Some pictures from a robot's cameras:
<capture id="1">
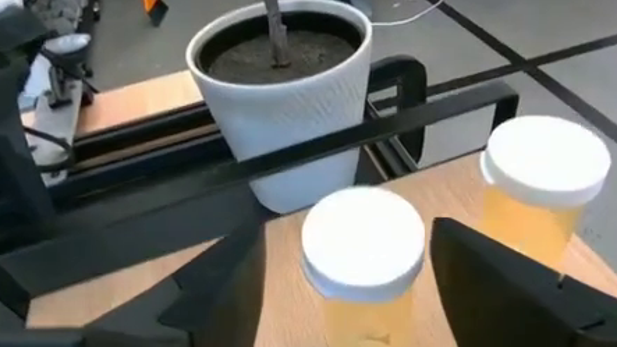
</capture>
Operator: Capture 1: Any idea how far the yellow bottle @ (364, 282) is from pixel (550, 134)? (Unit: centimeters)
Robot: 6.1 cm
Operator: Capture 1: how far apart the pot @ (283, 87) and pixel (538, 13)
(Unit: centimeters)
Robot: 245.3 cm
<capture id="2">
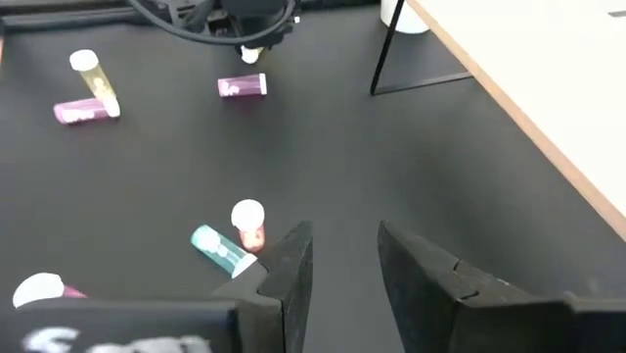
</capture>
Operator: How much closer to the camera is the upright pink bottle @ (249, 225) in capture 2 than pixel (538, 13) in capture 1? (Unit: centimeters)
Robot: 200.5 cm
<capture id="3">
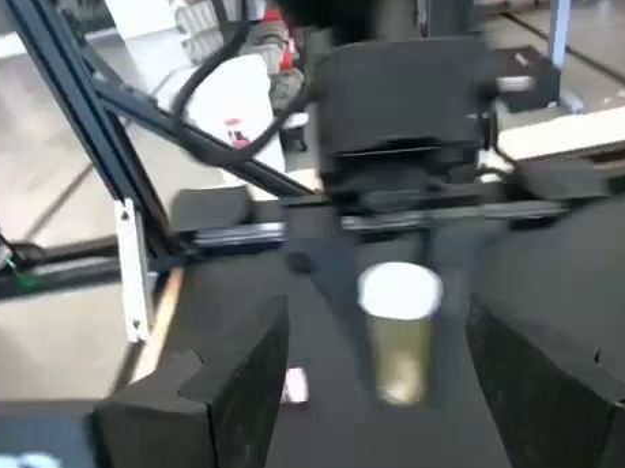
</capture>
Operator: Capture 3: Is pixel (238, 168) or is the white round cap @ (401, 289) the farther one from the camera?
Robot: pixel (238, 168)
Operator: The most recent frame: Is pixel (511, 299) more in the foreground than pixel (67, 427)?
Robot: no
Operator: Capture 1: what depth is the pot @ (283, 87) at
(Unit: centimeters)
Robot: 27.1 cm
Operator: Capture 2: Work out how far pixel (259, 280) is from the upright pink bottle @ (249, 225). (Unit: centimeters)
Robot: 21.1 cm
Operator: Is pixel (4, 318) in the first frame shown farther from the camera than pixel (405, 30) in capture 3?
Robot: yes
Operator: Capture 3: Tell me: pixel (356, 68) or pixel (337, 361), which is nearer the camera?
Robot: pixel (356, 68)
